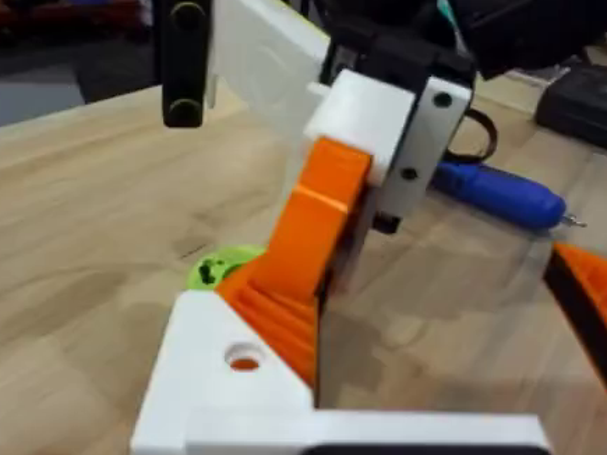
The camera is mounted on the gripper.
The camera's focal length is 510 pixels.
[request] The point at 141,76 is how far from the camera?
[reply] 2.582 meters.
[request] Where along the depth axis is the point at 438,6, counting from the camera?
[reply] 0.260 meters.
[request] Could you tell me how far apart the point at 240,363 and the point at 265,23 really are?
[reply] 0.180 meters.
